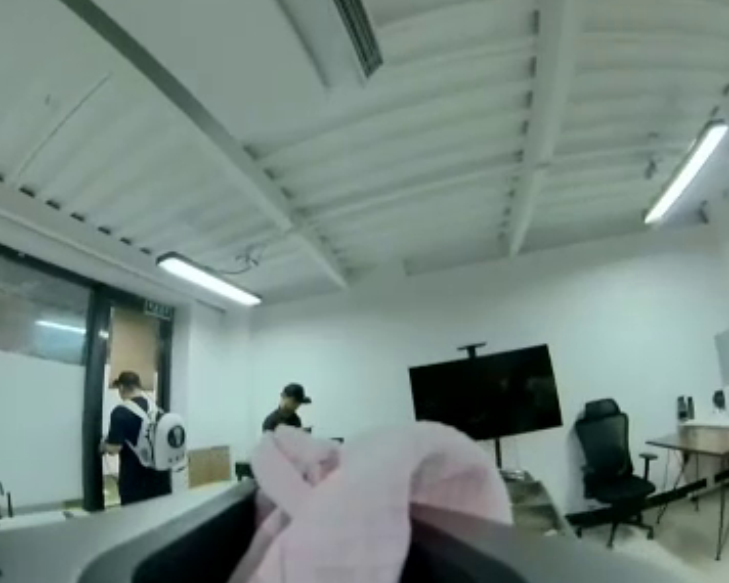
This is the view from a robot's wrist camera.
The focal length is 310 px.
If you measured straight from the spot at 209,418 to the spot at 246,60 with a ruler, what would you get? A rough figure will do. Answer: Approximately 11 ft.
Of the spot at 209,418 and the spot at 402,123, is the latter farther from the camera? True or false? Answer: False.
Is the spot at 590,234 in excess of 5 ft from the lens? True or false? Answer: True.
So which is further, the spot at 246,60 or the spot at 316,354? Answer: The spot at 316,354.
what is distance of the spot at 281,326 to the camera
A rough figure will do. Answer: Approximately 12 ft.
How far away from the viewer does the spot at 201,314 sit? A rough figure will do. Answer: Approximately 11 ft.
